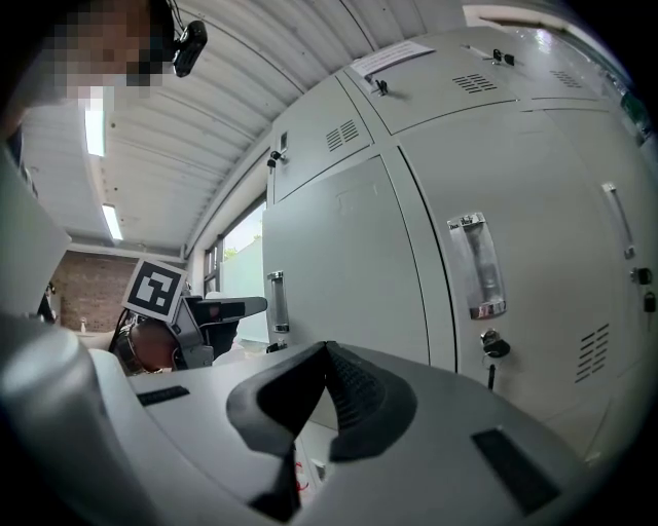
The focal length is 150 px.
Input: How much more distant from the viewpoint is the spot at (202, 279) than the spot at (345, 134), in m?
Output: 2.547 metres
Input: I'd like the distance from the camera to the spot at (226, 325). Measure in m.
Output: 0.191 metres
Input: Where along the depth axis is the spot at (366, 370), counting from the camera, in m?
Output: 0.065 metres
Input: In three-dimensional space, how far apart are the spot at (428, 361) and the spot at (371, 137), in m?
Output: 0.345 metres
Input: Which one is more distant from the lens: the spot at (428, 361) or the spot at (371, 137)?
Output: the spot at (371, 137)
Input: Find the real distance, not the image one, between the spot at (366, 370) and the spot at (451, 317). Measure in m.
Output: 0.136 metres
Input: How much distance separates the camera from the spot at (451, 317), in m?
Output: 0.138 metres
